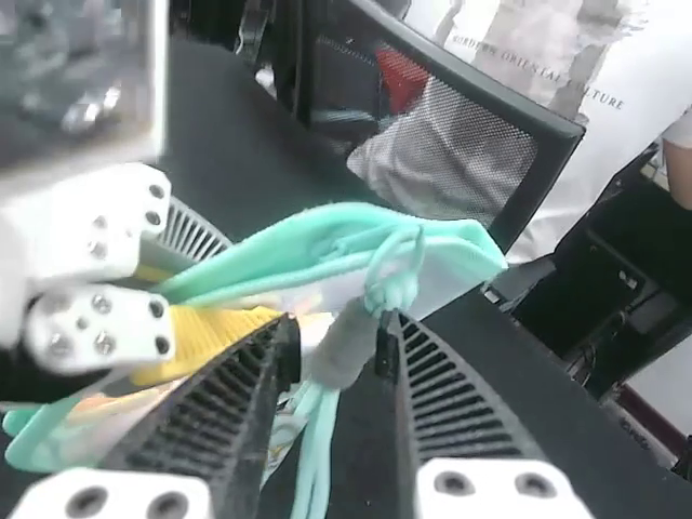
[request] Does point (196, 71) or point (154, 446) sit farther from the camera?
A) point (154, 446)
B) point (196, 71)
[reply] B
[request] For the log: distance between point (517, 440) and point (154, 446)?
A) 6.3 cm
B) 2.5 cm
C) 4.0 cm
[reply] A
[request] Is point (251, 443) nearer to the point the photo was taken from than point (263, 218)?
A) Yes
B) No
[reply] A
[request] Is point (517, 440) nearer to the camera than point (560, 433), or the other way round?
A) point (517, 440)
B) point (560, 433)
[reply] A
[request] how far is it point (560, 433) to point (263, 218)
A) 32.3 cm
B) 170.1 cm
C) 97.8 cm
D) 56.2 cm
[reply] A
